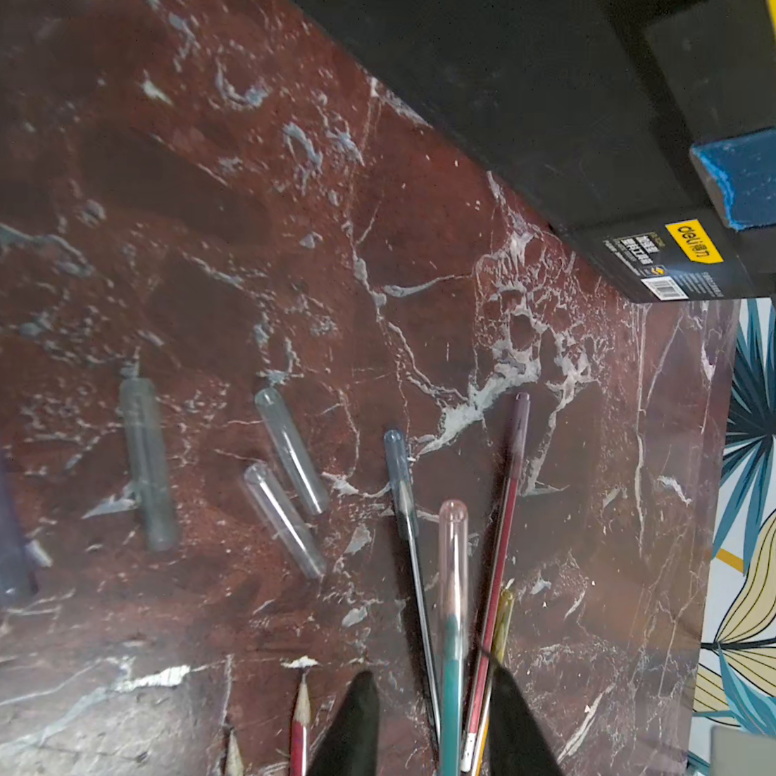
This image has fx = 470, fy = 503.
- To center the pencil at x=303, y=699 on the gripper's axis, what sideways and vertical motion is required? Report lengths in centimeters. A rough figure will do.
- Move 5 centimeters left and 9 centimeters down.
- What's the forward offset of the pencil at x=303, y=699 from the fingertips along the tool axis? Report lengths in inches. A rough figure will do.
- Looks like 2 inches.
